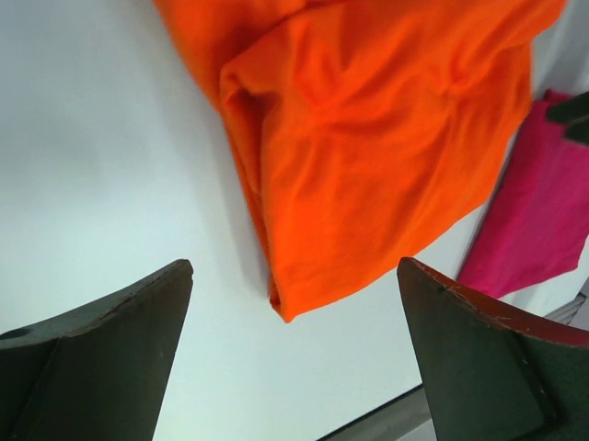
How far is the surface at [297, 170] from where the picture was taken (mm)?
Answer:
188 mm
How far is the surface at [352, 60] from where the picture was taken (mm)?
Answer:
172 mm
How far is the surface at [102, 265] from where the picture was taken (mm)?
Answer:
194 mm
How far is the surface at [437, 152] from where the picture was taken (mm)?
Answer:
232 mm
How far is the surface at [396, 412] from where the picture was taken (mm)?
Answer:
513 mm
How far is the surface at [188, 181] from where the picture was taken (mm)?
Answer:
196 mm
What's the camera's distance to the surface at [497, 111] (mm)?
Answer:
249 mm
